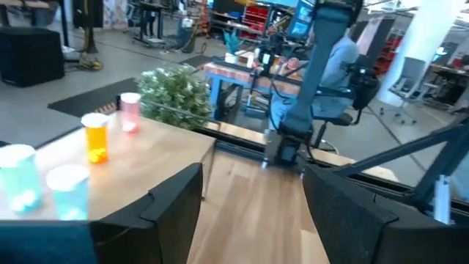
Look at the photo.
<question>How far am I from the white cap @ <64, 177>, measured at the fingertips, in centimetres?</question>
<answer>17.6</answer>
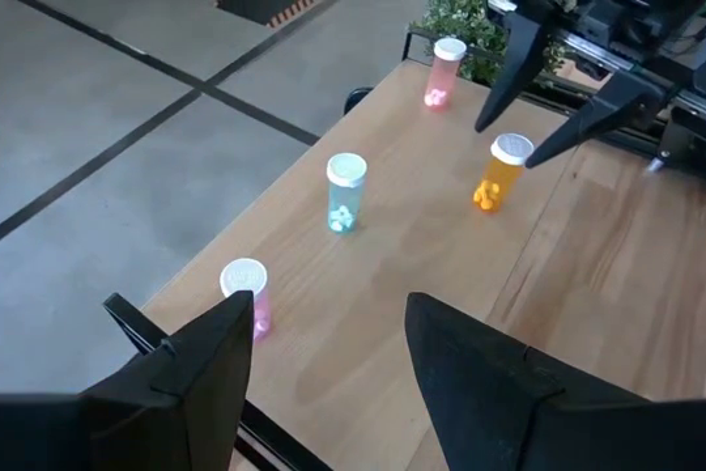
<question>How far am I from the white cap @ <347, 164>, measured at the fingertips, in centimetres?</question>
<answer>19.4</answer>
